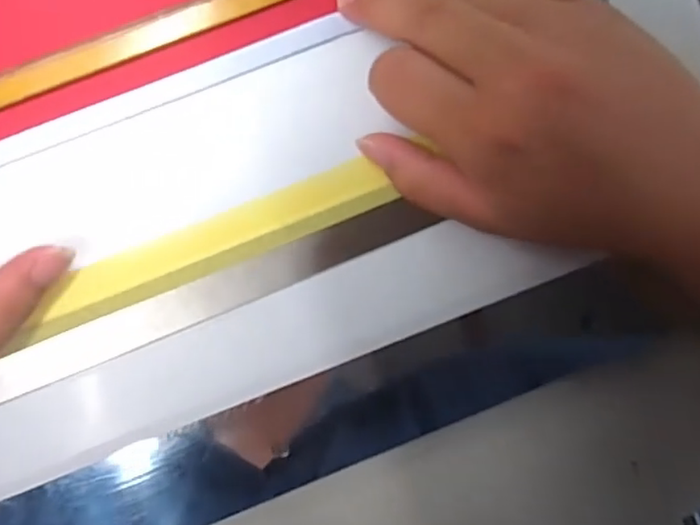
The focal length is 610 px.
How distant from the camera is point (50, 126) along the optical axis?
0.249 m

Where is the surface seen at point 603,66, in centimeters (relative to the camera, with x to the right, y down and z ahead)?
(8.5, -6.8, 21.4)

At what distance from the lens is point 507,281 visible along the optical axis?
303 millimetres

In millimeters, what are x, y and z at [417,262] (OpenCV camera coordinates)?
(30, -2, 299)

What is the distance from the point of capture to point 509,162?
22.0 centimetres

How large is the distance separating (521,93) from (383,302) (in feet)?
0.401

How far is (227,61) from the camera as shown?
0.855 feet

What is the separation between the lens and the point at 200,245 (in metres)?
0.272

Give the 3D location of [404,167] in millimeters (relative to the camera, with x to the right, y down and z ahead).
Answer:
(22, -42, 261)

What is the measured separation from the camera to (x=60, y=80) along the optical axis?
0.801ft

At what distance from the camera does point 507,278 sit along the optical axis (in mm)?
302

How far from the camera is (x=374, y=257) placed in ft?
0.971

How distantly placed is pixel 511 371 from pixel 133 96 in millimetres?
317

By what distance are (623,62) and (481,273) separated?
0.116 meters

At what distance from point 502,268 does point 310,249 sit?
0.097 meters

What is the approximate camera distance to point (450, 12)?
0.219m
